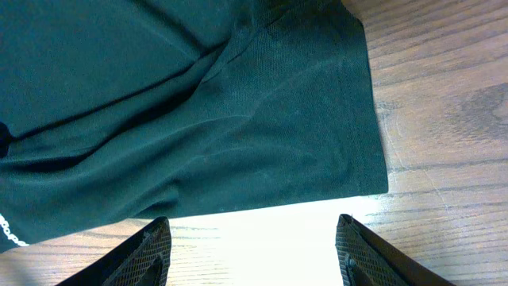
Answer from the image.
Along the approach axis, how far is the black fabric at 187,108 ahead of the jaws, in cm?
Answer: 13.5 centimeters from the fingertips.
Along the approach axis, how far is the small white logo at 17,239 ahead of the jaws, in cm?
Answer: 16.8 centimeters from the fingertips.
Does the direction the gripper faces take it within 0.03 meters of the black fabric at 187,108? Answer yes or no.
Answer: no
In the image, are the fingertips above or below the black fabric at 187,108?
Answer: The fingertips appear below the black fabric at 187,108 in the image.
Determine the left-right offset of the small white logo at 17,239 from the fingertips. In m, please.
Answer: Close to 0.296 meters to the left.
